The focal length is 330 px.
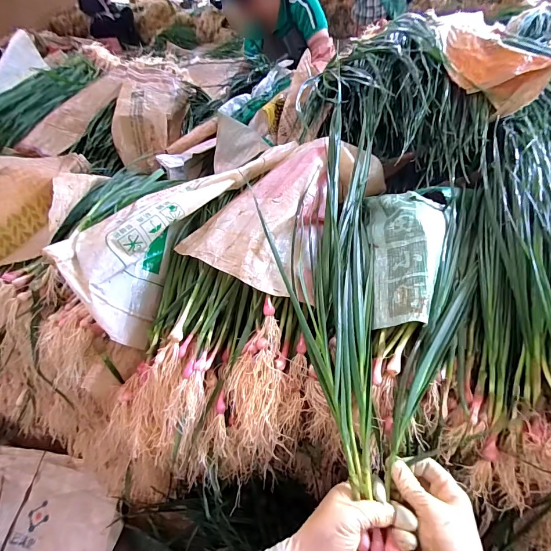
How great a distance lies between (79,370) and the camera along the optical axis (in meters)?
0.495

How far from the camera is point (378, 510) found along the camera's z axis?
320 mm

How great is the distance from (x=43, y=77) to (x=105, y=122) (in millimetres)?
453

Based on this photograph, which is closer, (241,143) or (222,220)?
(222,220)

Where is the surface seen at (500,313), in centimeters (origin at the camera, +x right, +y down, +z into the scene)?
(31.6, 5.3, 46.1)

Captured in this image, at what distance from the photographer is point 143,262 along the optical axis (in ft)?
1.818

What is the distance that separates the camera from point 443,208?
53.7 centimetres

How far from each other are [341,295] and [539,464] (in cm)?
31.9

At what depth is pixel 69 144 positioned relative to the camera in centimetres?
102.5

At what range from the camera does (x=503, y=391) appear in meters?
0.433

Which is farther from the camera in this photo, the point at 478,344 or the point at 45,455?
the point at 45,455

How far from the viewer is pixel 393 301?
1.440 ft

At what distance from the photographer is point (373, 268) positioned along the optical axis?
49.1 centimetres

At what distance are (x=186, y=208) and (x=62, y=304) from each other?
0.247 metres

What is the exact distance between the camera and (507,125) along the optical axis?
0.613 m

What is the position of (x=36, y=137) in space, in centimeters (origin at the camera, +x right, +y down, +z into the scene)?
(-75.5, -43.5, 102.7)

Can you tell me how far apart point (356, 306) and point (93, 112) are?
1.144 m

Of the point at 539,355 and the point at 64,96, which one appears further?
the point at 64,96

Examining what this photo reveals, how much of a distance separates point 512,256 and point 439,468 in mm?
308

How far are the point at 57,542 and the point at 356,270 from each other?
2.826ft

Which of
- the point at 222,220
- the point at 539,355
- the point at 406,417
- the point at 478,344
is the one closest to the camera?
the point at 406,417

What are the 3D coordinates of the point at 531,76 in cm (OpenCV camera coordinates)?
(47.1, -36.5, 60.5)

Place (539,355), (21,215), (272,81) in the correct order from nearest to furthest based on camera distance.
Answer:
(539,355) < (21,215) < (272,81)
